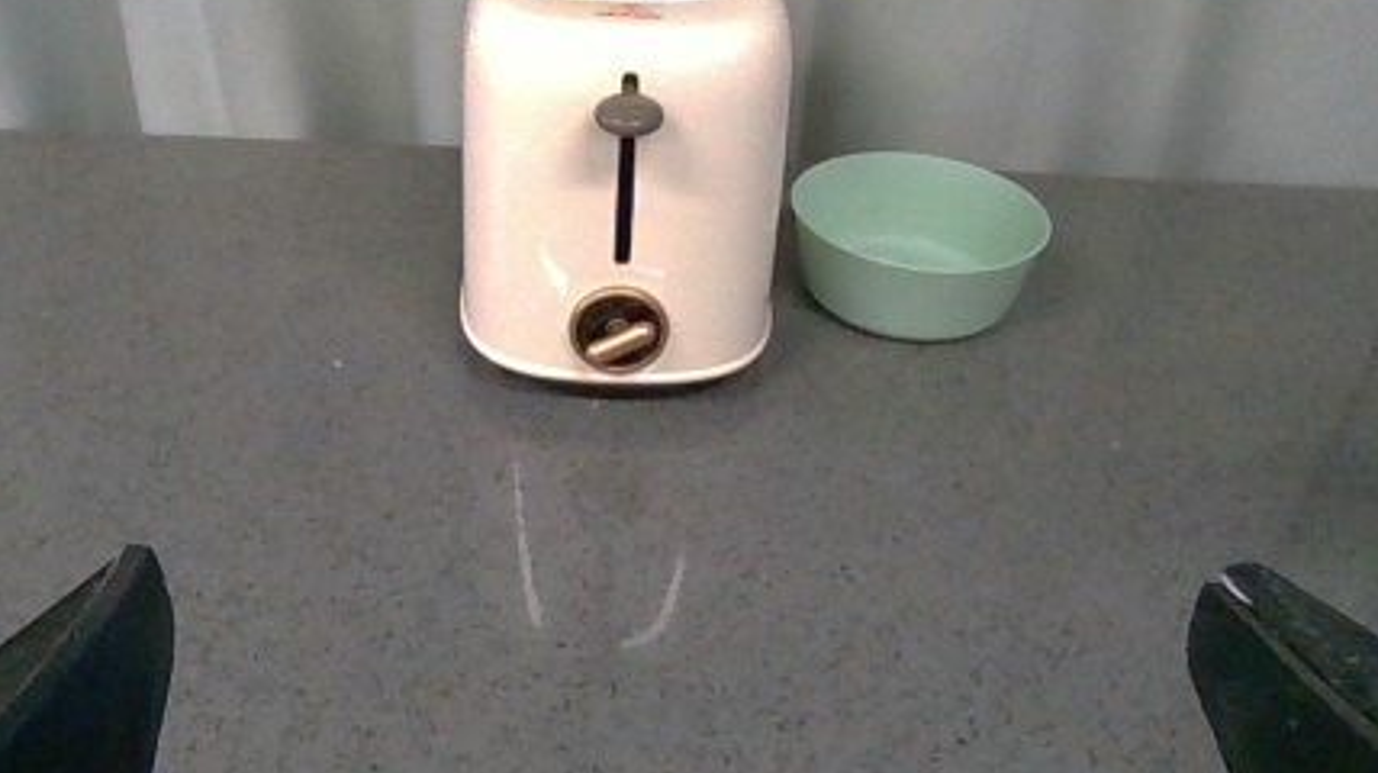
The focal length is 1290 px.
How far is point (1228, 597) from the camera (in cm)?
9.6
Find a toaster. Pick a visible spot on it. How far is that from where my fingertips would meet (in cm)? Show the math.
Where the fingertips would meet: at (668, 601), depth ≈ 10.2 cm
Toaster: at (626, 104), depth ≈ 45.0 cm
Forward = object depth − fingertip depth = 45.0 − 10.2 = 34.8 cm
Right of the fingertips ≈ 1.6 cm
Down from the fingertips ≈ -10.0 cm
Straight-line distance = √(forward² + right² + down²) = √(34.8² + 1.6² + (-10.0)²) = 36.2 cm
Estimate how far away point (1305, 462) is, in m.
0.524
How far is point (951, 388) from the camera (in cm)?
56.3
